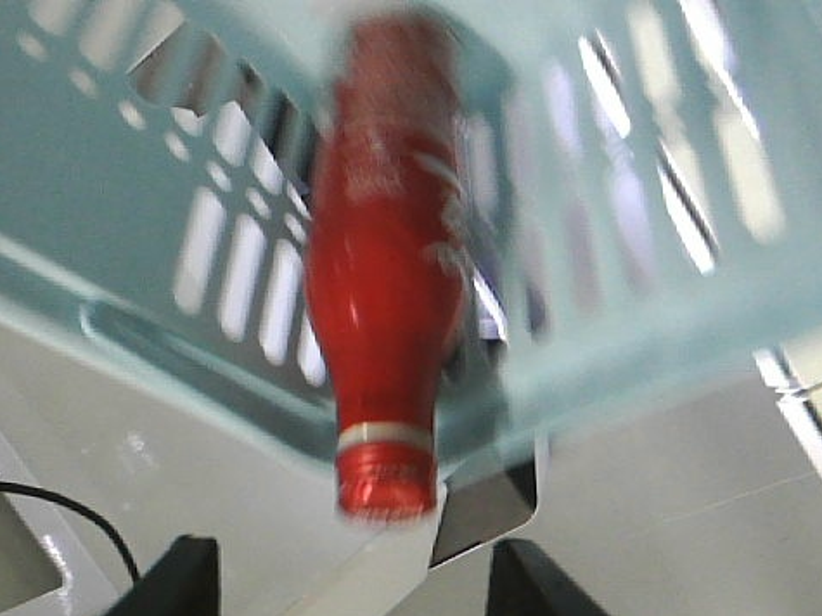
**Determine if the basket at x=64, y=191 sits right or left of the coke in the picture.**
Left

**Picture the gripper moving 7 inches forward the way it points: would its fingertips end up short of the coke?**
No

